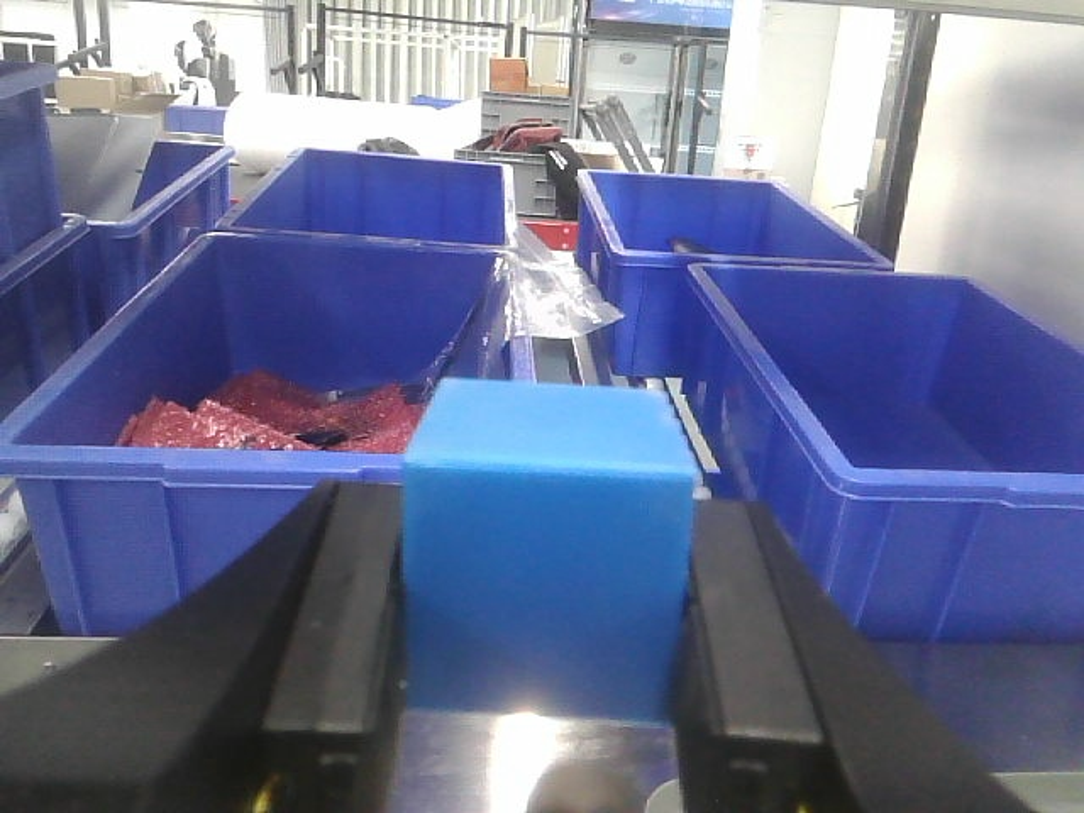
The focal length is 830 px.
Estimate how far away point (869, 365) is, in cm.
100.9
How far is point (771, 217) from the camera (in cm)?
134.1
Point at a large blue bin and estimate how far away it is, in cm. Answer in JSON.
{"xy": [893, 410], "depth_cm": 100.3}
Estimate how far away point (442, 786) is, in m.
0.46
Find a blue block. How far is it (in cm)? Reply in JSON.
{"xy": [547, 495], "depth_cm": 9.2}
